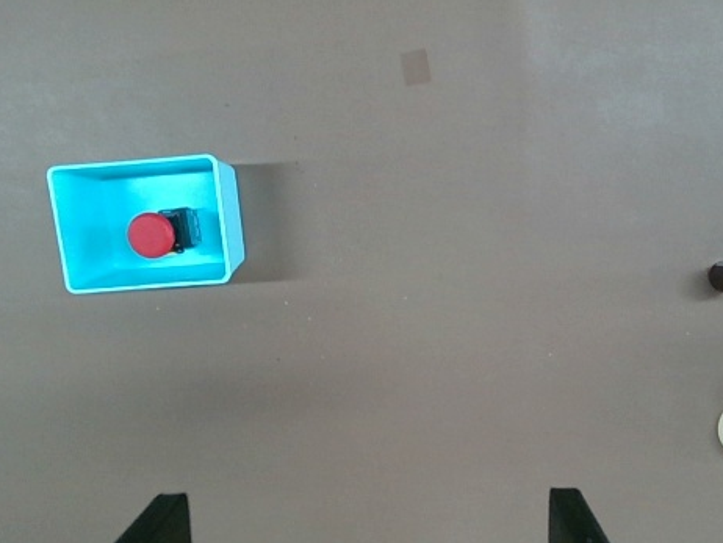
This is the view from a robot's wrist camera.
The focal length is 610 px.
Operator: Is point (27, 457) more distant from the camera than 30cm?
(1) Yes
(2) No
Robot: 1
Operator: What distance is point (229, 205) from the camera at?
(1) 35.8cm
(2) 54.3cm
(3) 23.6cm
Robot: 2
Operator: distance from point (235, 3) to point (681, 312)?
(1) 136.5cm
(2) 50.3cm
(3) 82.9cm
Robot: 2
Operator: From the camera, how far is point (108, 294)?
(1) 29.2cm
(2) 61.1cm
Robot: 2
